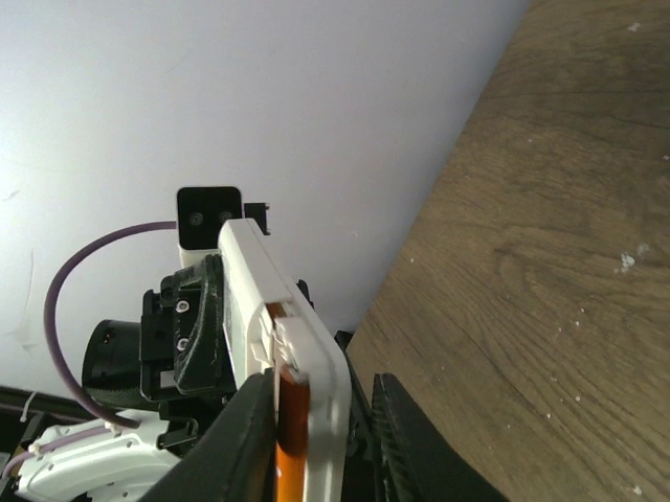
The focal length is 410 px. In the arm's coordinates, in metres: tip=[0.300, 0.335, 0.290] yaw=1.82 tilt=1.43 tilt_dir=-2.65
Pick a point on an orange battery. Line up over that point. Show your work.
Orange battery: at (294, 386)
Going straight down, the gripper lands at: (339, 398)
Gap right in the picture ~ 0.003 m
Gap up in the picture ~ -0.002 m
Picture right, in the arm's axes = (cos(yaw), sin(yaw)) = (cos(1.82), sin(1.82)) = (-0.247, 0.969)
Picture up, in the arm's axes = (-sin(yaw), cos(yaw)) = (-0.969, -0.247)
Move = gap right * picture right + gap up * picture up = 0.003 * (-0.247, 0.969) + (-0.002) * (-0.969, -0.247) = (0.001, 0.003) m
Goal = tip + move = (0.300, 0.335) + (0.001, 0.003) = (0.301, 0.338) m
Distance to move = sqrt(0.001**2 + 0.003**2) = 0.003 m
Lined up already (within 0.02 m)? 0.003 < 0.02, so yes
